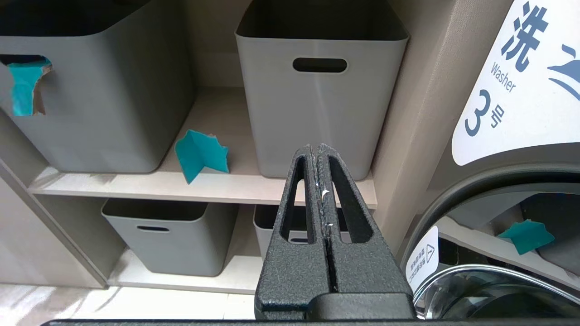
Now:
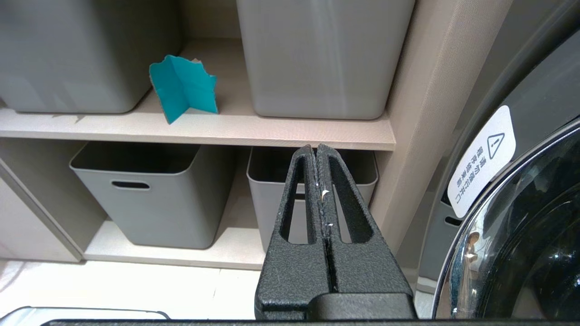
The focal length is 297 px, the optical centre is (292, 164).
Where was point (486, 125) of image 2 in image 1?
[428, 233]
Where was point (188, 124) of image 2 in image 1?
[204, 184]
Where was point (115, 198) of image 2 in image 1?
[140, 238]
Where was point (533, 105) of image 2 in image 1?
[449, 237]
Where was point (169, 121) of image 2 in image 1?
[188, 181]
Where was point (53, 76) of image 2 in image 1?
[93, 148]
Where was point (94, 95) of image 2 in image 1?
[126, 161]
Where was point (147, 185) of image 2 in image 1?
[167, 229]
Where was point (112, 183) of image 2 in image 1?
[137, 227]
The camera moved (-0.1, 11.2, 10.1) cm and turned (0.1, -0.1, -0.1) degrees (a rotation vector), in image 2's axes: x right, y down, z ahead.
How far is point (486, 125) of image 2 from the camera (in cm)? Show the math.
In image 1: (428, 233)
Lens distortion: small
With the camera's turn undone = (428, 233) rotated by (-0.1, 0.1, 0.1) degrees = (429, 234)
Shift in y = 234 − 125 = 109 px
Pixels from centre = 234 − 164 = 70 px
Depth = (focal length × move down − pixels from centre × move ahead) ÷ shift = (297 × 11.2 − 70 × 10.1) ÷ 109 = (3326.4 − 707) ÷ 109 = 2619.4 ÷ 109 = 24.0 cm
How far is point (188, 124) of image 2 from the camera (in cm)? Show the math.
In image 1: (204, 184)
Lens distortion: small
With the camera's turn undone = (204, 184) rotated by (-0.1, 0.1, 0.1) degrees = (205, 184)
Shift in y = 184 − 124 = 60 px
Pixels from centre = 184 − 164 = 20 px
Depth = (focal length × move down − pixels from centre × move ahead) ÷ shift = (297 × 11.2 − 20 × 10.1) ÷ 60 = (3326.4 − 202) ÷ 60 = 3124.4 ÷ 60 = 52.1 cm
